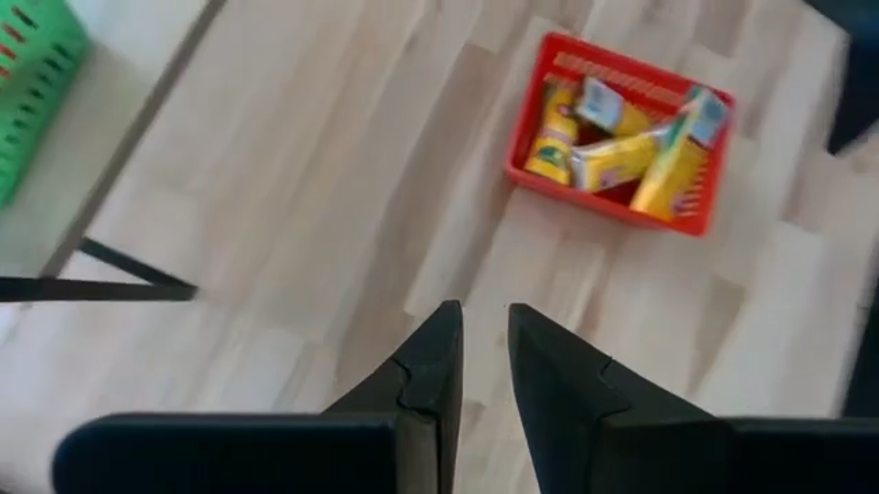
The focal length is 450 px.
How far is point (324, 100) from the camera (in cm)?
35.3
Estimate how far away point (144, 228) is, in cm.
32.8
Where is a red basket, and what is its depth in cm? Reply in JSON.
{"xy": [572, 59], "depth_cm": 33.2}
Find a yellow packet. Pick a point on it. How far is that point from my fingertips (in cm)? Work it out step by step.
Where the fingertips would meet: at (483, 327), depth ≈ 11.0 cm
Yellow packet: at (551, 151), depth ≈ 32.2 cm
Forward = object depth - fingertip depth = 32.2 - 11.0 = 21.2 cm
Right of the fingertips ≈ 6.9 cm
Down from the fingertips ≈ -9.1 cm
Total distance = √(forward² + right² + down²) = √(21.2² + 6.9² + (-9.1)²) = 24.1 cm
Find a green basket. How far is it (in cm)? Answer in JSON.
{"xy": [44, 39], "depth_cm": 17.3}
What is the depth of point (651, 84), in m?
0.334
